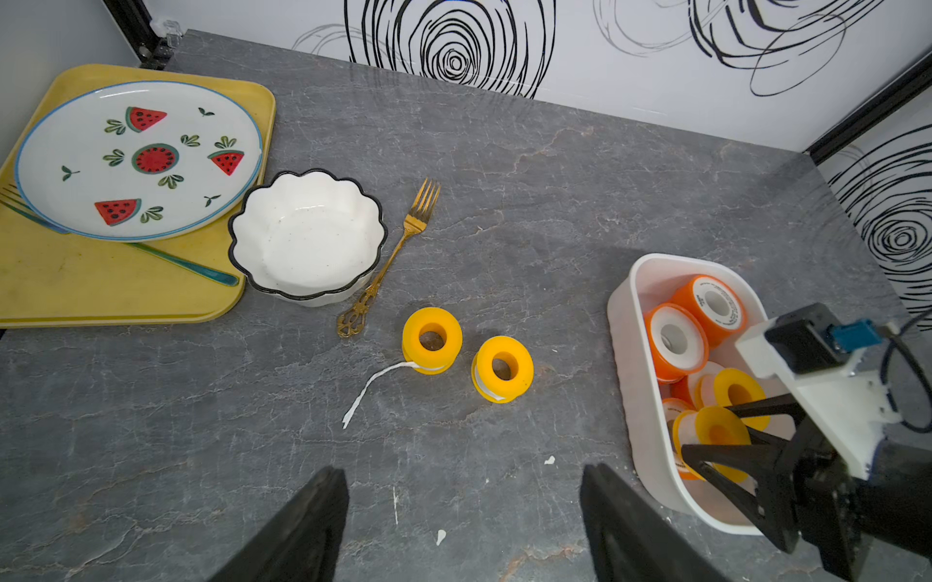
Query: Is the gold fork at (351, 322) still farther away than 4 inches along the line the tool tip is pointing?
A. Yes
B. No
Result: A
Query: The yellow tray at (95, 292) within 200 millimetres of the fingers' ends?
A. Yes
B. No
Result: B
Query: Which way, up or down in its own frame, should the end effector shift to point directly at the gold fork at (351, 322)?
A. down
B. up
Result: A
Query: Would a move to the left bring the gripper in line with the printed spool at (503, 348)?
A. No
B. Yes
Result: A
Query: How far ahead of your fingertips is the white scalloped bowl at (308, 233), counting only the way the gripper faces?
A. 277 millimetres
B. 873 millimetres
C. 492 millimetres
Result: A
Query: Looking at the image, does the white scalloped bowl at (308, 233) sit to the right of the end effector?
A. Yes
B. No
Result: B
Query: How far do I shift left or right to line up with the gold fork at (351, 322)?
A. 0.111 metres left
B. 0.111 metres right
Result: A
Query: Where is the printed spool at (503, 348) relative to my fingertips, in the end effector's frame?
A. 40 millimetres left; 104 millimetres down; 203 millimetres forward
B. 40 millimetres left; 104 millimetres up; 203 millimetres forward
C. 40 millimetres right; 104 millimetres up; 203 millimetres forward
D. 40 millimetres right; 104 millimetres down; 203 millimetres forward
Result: D
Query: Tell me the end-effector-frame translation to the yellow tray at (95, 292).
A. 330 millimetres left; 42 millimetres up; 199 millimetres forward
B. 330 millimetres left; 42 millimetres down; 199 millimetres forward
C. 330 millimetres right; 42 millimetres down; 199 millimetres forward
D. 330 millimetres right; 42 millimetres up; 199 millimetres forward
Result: B
